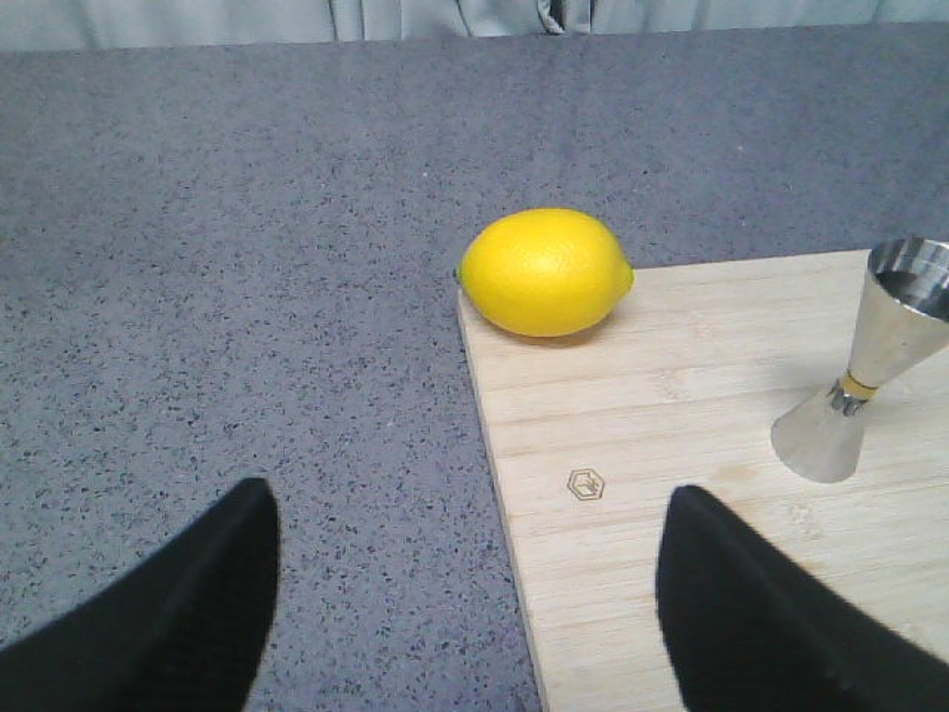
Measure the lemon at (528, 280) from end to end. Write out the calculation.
Actual size ~ 8.0 cm
Edges: (476, 307), (615, 237)
Size in pixels = sqrt((615 - 476)**2 + (307 - 237)**2) = 156 px
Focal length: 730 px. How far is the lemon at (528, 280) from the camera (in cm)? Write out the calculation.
Depth = focal length * actual size / size in pixels = 730 * 8.0 / 156 = 37.4 cm
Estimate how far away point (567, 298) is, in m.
0.360
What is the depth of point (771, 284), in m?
0.441
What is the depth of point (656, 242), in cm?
49.0
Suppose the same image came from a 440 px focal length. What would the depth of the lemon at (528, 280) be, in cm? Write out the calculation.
Depth = focal length * actual size / size in pixels = 440 * 8.0 / 156 = 22.6 cm
